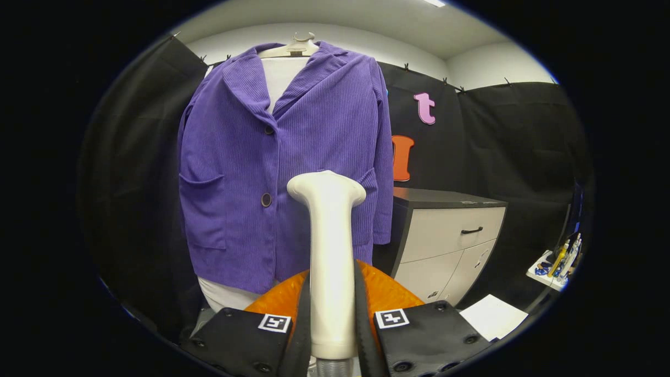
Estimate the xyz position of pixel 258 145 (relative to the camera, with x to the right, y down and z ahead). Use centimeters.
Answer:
(-11.6, -7.5, 24.9)

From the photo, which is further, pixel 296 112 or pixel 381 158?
pixel 381 158

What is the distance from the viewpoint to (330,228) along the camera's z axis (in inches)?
5.60

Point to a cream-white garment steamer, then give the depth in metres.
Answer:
(330, 255), 0.122 metres

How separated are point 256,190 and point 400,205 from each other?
0.264 metres

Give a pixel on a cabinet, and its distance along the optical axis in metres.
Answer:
[450,238], 0.381 metres

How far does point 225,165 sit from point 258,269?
0.655 ft

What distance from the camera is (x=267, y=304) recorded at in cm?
7.7

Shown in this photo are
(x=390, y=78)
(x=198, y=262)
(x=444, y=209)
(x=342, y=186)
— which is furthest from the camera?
(x=390, y=78)

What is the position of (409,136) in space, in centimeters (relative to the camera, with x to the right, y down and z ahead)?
(43.7, -35.9, 95.9)

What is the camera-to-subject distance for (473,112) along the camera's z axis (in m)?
0.944

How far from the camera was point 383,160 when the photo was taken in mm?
311

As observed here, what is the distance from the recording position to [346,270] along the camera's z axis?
0.373ft

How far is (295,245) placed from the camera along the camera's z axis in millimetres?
246

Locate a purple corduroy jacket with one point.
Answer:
[286, 156]

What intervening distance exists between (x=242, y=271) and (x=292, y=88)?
36.6cm

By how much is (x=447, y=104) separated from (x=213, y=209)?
4.766 feet

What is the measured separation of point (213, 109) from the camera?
236 mm

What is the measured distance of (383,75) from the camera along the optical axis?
902mm

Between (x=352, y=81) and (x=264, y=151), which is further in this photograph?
(x=352, y=81)
